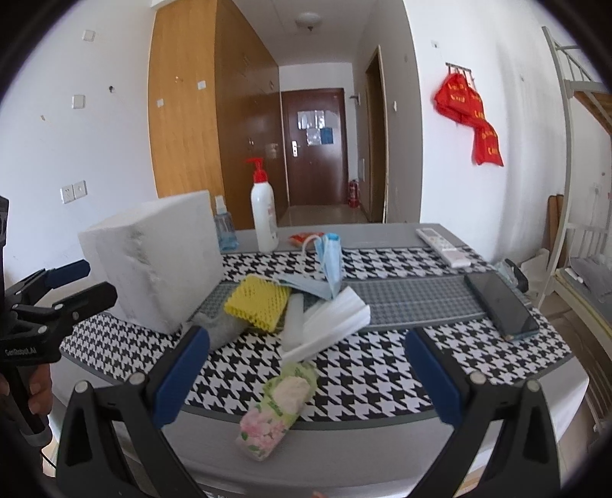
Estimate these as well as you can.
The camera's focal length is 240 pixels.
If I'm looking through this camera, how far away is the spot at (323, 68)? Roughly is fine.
About 289 cm.
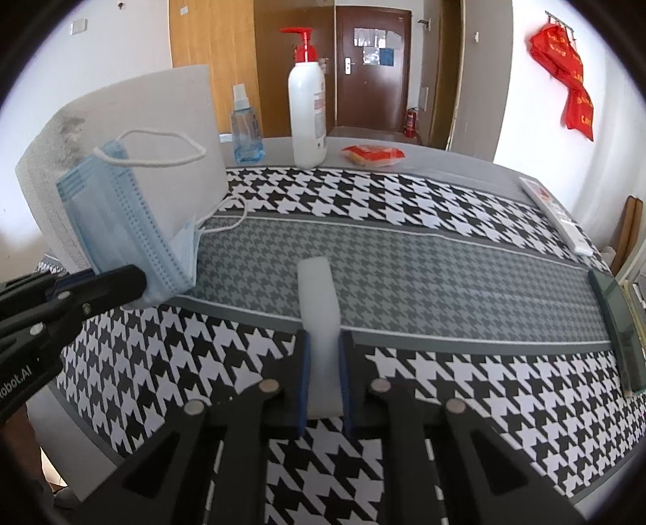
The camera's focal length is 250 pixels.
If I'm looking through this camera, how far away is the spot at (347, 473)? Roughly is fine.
About 9 cm.
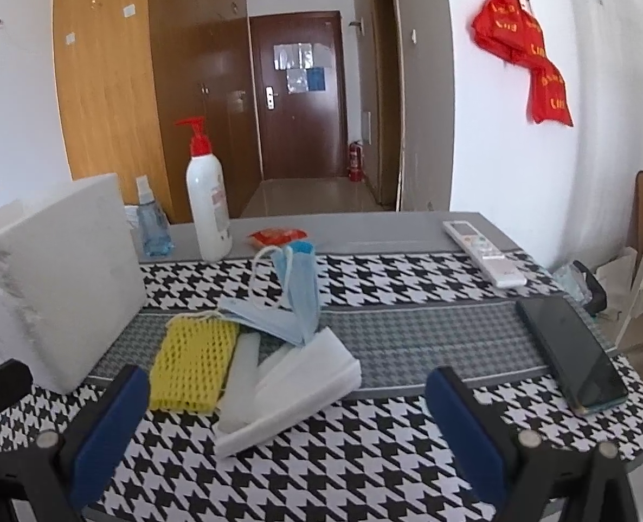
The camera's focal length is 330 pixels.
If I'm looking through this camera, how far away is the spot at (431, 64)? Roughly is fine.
About 132 cm.
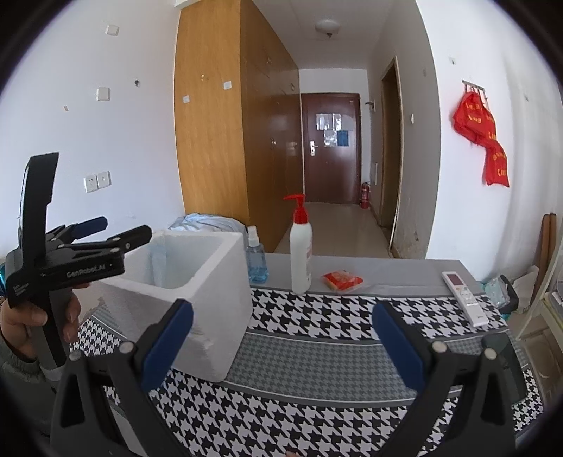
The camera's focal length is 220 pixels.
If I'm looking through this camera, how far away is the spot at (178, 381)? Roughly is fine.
About 24 cm.
